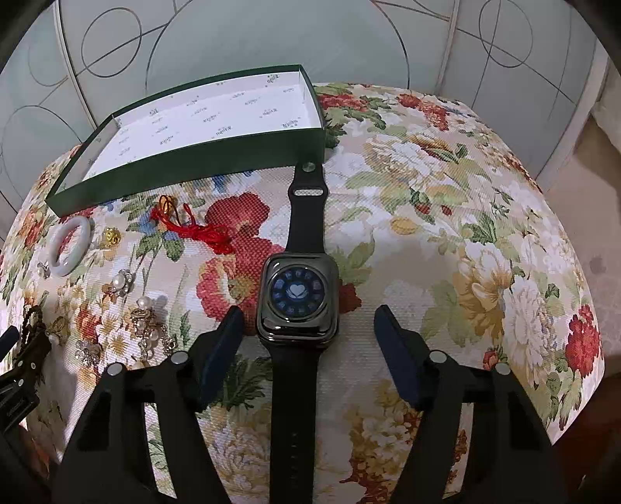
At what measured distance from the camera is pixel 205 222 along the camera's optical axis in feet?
0.518

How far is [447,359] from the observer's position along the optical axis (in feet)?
0.229

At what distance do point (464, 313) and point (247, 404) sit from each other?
0.135 m

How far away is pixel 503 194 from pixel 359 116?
18.3cm

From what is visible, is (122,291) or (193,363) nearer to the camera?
(193,363)

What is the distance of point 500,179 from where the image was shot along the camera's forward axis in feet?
0.642

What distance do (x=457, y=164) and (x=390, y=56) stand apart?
268 mm

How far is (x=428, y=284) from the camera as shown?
133 mm

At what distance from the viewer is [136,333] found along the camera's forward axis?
11.0 cm

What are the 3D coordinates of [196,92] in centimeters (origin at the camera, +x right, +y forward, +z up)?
(-17.0, 27.0, 23.7)

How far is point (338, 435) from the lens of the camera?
9.0cm

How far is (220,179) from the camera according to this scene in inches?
7.15

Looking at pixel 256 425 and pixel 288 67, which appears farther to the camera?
pixel 288 67

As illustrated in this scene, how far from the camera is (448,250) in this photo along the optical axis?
0.146 m

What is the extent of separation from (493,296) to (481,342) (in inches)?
1.44

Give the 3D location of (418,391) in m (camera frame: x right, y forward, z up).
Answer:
(0.034, 0.060, -0.045)

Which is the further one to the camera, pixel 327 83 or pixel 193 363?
pixel 327 83

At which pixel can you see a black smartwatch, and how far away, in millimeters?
(299, 302), 108 millimeters
